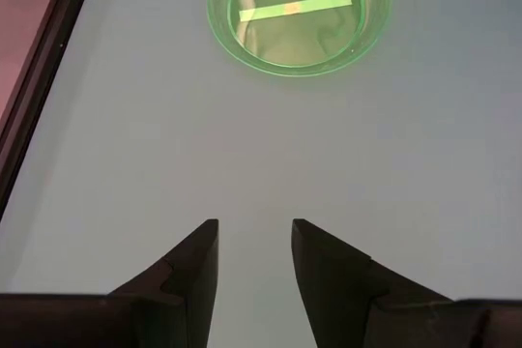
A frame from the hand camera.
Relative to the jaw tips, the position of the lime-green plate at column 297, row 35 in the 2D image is higher.
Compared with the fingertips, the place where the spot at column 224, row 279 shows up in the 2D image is lower.
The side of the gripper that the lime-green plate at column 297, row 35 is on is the right.
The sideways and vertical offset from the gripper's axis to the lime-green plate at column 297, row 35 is 0.051 metres to the right and 0.079 metres up.
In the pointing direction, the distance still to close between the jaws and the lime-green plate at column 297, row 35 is 0.199 metres.
